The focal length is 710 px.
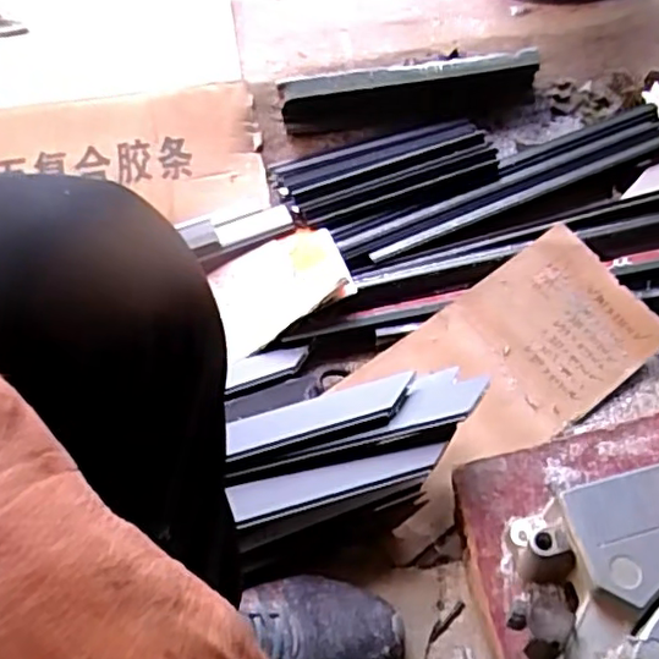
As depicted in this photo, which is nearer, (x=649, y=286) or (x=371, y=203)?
(x=649, y=286)

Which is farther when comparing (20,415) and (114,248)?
(114,248)

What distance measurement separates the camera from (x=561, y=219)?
0.848m

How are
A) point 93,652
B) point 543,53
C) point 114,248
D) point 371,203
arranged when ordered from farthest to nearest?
point 543,53, point 371,203, point 114,248, point 93,652

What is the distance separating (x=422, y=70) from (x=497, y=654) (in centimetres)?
70.1

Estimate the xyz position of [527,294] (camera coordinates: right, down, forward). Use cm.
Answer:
(22.6, -4.1, 78.6)

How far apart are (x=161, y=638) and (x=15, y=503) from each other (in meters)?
0.049

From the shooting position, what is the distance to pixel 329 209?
883mm

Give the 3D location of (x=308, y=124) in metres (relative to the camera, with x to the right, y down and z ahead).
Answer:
(-0.026, -0.281, 0.970)

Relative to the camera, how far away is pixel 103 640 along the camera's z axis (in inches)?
7.17

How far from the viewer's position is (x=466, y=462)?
2.282 feet

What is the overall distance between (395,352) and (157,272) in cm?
46.6

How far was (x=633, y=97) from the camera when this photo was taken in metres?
0.999

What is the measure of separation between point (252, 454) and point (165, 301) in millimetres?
333

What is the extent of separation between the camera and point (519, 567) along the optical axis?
2.059 ft

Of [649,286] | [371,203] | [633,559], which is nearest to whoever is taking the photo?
[633,559]

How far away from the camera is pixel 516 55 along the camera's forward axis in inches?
36.81

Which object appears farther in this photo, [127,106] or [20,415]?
[127,106]

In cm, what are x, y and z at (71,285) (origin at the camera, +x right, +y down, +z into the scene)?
(-10.9, -2.0, 32.8)

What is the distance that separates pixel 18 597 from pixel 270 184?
0.804m

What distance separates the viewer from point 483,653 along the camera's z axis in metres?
0.627

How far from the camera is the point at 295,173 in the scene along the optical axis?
36.60 inches

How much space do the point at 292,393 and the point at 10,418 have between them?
510 millimetres
